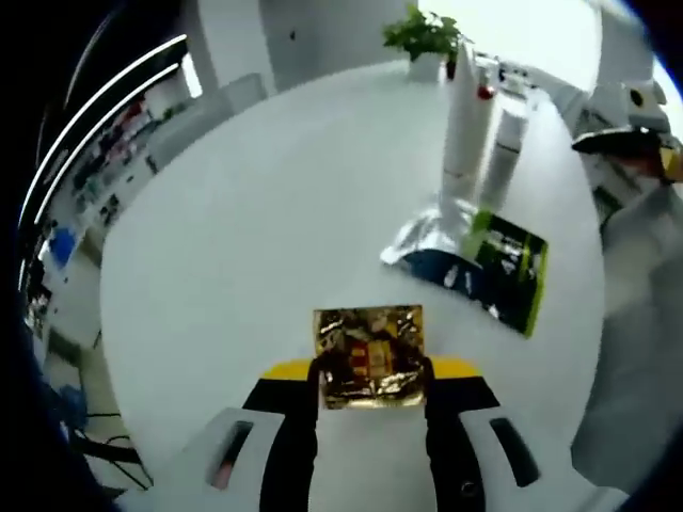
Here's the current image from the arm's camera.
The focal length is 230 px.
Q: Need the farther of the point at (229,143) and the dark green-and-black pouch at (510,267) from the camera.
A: the point at (229,143)
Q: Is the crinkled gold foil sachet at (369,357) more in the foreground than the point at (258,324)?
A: yes
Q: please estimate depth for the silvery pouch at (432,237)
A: approx. 21.7cm
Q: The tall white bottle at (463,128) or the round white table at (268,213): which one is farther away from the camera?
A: the round white table
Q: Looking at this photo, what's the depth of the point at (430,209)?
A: approx. 23.9cm
